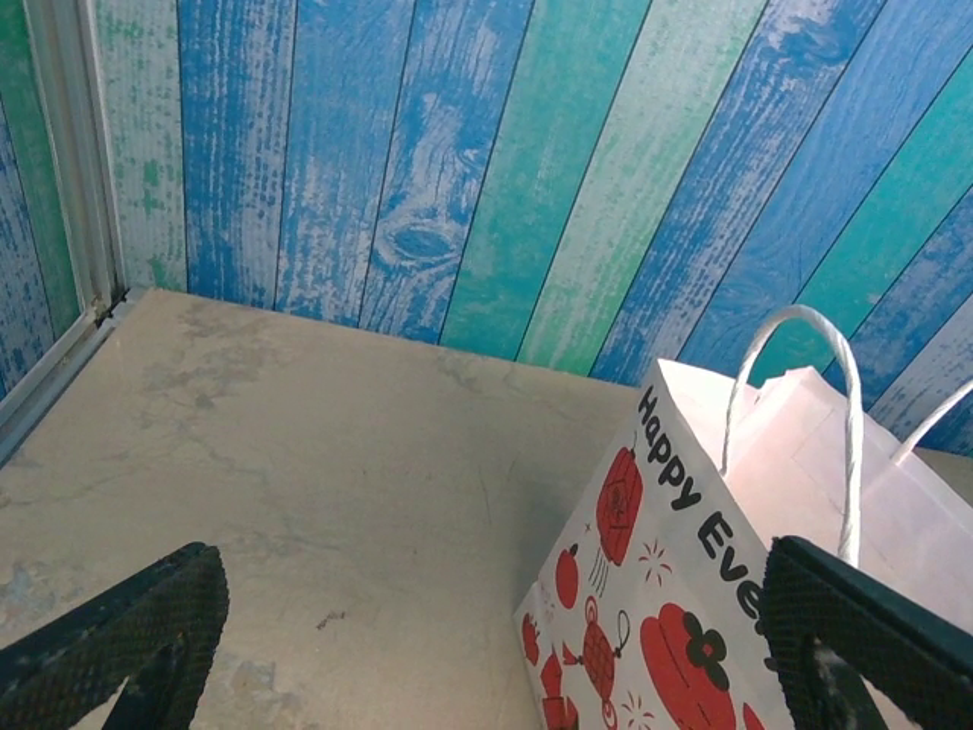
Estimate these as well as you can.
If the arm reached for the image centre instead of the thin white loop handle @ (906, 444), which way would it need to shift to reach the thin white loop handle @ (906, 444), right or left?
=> right
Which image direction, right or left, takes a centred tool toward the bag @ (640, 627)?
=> right
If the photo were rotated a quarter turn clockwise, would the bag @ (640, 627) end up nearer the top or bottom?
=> bottom
